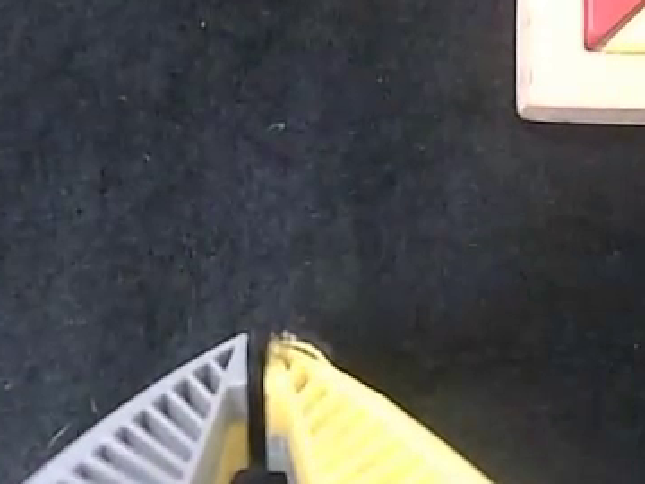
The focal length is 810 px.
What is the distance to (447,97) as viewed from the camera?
5.86 inches

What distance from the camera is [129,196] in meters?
0.152

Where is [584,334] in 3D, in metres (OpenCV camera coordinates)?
(0.045, 0.016, 0.140)

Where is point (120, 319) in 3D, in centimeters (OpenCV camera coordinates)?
(-3.7, 1.4, 14.8)

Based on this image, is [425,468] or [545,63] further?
[545,63]

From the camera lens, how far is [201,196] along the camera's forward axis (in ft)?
0.493

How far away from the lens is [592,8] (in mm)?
143

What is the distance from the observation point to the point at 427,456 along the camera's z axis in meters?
0.104

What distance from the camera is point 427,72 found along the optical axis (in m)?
0.150

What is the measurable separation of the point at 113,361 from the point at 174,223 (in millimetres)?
27

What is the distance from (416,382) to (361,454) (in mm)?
36

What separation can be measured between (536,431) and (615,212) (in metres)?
0.040

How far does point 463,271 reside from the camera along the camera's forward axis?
0.144 metres

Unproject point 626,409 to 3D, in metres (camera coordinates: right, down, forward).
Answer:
(0.051, 0.028, 0.137)

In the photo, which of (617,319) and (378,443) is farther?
(617,319)

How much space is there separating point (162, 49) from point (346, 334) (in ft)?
0.214

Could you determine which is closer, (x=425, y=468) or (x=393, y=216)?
(x=425, y=468)

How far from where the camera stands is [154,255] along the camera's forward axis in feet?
0.491

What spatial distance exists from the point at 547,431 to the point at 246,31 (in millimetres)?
91

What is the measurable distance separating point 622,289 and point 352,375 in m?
0.049

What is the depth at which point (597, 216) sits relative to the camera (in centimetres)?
14.3
